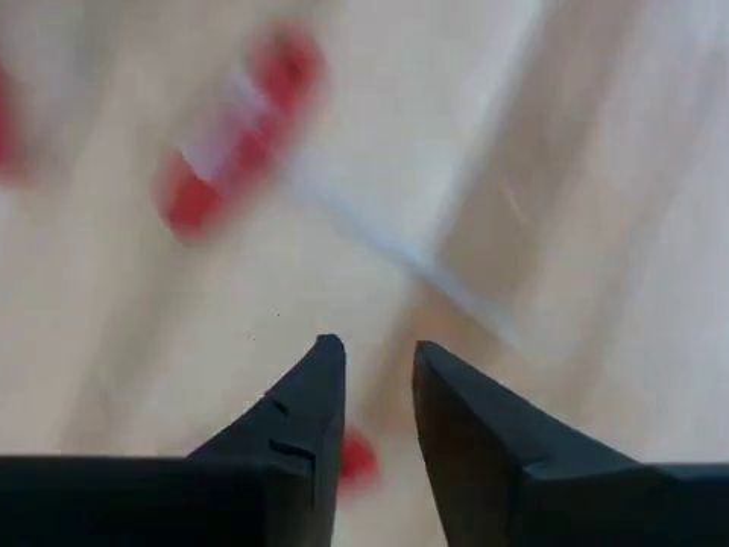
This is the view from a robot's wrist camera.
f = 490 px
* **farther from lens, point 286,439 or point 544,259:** point 544,259
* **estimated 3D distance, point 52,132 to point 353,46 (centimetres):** 11.3
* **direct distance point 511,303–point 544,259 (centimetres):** 1.8
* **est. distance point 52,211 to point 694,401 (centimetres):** 22.5
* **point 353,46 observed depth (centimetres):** 16.9
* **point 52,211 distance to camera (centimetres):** 17.0
